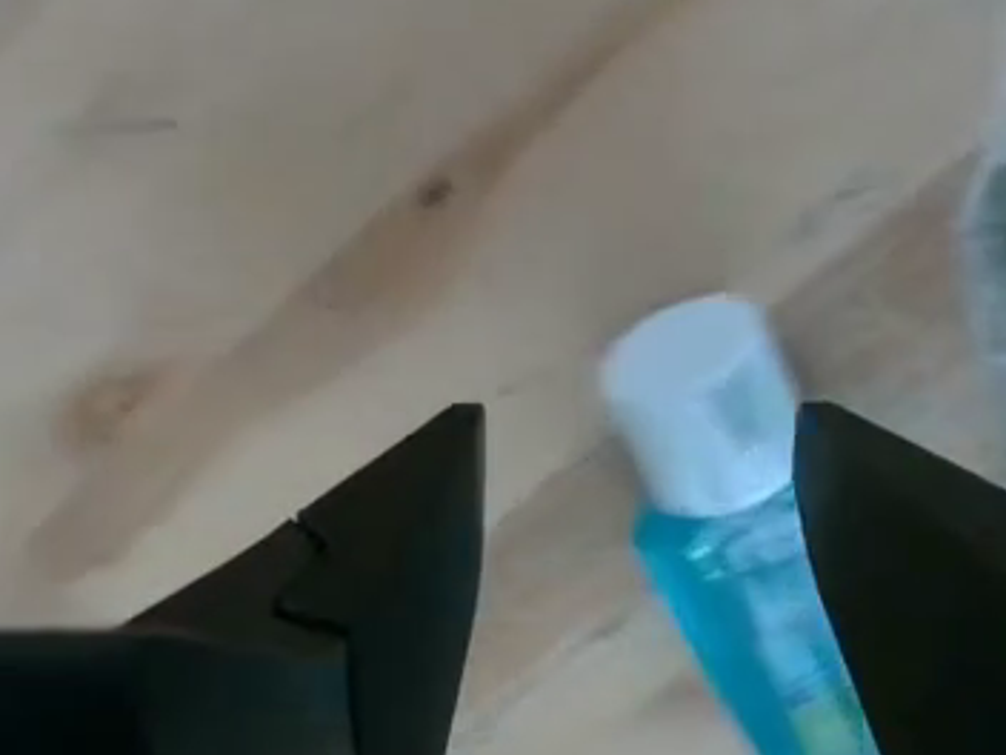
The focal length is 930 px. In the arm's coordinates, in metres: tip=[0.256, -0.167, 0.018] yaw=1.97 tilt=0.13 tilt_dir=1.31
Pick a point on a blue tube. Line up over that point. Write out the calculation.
Blue tube: at (730, 536)
Going straight down, the gripper lands at: (604, 334)
Offset right in the image ≈ 0.017 m
Offset up in the image ≈ -0.027 m
Image right, in the arm's axes = (cos(yaw), sin(yaw)) = (cos(1.97), sin(1.97)) = (-0.389, 0.921)
Image up, in the arm's axes = (-sin(yaw), cos(yaw)) = (-0.921, -0.389)
Move = offset right · image right + offset up · image up = 0.017 · (-0.389, 0.921) + (-0.027) · (-0.921, -0.389) = (0.018, 0.026) m
New position = tip + move = (0.256, -0.167) + (0.018, 0.026) = (0.274, -0.141) m
Length of the move = √(0.018² + 0.026²) = 0.032 m
Already lined up (within 0.02 m)? 0.032 ≥ 0.02, so no
